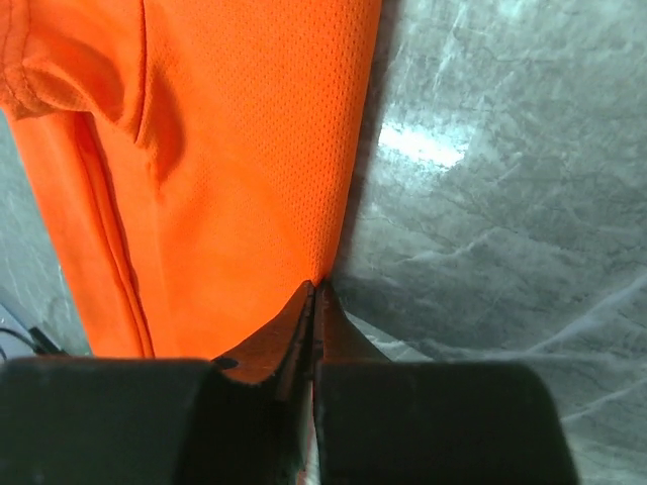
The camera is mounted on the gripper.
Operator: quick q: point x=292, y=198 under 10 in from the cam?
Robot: yes
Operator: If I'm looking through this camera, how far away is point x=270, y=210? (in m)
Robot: 0.139 m.
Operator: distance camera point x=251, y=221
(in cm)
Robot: Point x=251, y=221 sits about 15.0 cm away.
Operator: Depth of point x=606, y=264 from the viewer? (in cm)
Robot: Estimated at 8.9 cm.
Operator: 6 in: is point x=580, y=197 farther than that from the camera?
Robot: no
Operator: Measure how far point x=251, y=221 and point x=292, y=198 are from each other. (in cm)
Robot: About 3.0 cm, straight-line.
